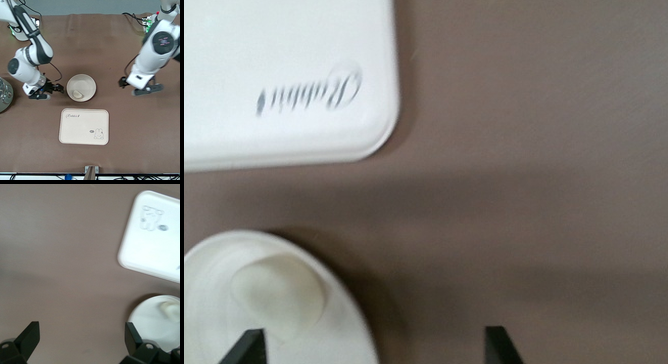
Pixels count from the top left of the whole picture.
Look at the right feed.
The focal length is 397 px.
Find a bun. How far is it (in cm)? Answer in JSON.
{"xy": [277, 299], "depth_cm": 29.7}
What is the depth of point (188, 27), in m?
0.302
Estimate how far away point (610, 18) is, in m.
0.206
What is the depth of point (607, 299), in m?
0.224
